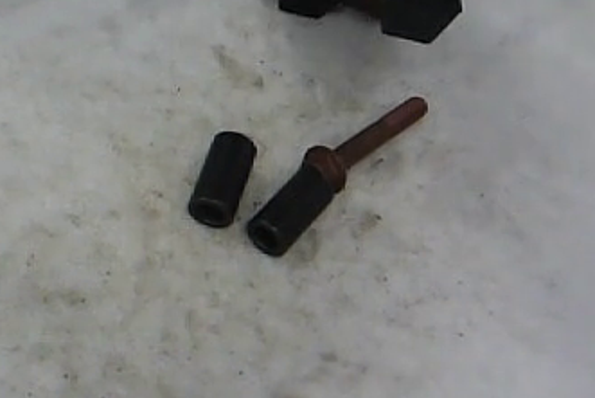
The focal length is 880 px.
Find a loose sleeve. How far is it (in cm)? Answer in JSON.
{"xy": [222, 180], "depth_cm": 32.4}
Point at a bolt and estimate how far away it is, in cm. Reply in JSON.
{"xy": [297, 209], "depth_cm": 32.8}
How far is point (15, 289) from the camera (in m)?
0.300
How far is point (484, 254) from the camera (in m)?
0.360
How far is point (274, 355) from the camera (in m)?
0.314
